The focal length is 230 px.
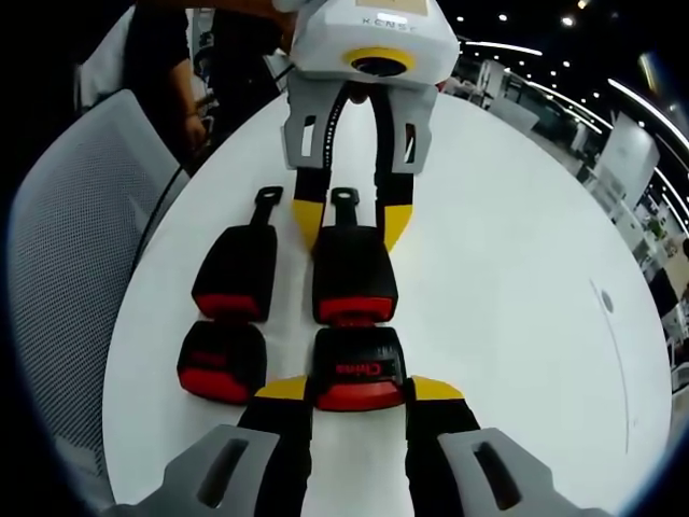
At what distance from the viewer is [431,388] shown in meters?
0.09

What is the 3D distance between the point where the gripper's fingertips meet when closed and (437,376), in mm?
57

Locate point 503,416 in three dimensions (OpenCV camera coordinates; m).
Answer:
(0.112, 0.110, 0.113)

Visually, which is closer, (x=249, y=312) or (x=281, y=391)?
(x=281, y=391)

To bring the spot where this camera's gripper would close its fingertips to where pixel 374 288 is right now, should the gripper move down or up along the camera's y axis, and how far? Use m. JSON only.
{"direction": "up", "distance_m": 0.049}

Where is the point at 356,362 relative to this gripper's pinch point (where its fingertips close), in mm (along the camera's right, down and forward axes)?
(-1, -13, -16)

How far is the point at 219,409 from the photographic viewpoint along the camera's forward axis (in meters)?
0.11

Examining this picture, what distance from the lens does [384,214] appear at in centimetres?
16.1

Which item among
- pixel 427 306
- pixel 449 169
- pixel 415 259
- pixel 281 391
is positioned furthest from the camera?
pixel 449 169

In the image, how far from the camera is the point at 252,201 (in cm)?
22.6

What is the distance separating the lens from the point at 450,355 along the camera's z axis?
14.3 centimetres

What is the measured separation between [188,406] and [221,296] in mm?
83

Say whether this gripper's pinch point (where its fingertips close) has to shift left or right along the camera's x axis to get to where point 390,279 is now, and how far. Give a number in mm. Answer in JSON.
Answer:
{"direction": "right", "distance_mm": 20}

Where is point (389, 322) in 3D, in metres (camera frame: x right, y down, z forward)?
(0.027, 0.040, 0.156)

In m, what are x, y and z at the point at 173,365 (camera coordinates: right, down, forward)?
(-0.128, 0.072, 0.117)

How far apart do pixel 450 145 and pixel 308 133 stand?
0.28 metres

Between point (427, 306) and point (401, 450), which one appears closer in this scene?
point (401, 450)

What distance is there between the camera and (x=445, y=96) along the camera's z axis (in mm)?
1055

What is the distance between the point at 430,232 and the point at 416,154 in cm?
9.7

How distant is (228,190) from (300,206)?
15.3 cm

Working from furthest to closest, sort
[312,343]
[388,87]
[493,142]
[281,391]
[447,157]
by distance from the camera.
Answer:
1. [493,142]
2. [447,157]
3. [312,343]
4. [388,87]
5. [281,391]

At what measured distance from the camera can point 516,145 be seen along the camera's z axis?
558 millimetres

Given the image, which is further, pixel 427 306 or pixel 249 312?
pixel 427 306

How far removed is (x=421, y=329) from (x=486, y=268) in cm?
10.1

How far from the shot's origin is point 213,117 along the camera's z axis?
42.24 inches

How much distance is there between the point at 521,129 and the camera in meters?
0.83

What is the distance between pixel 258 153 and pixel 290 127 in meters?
0.23
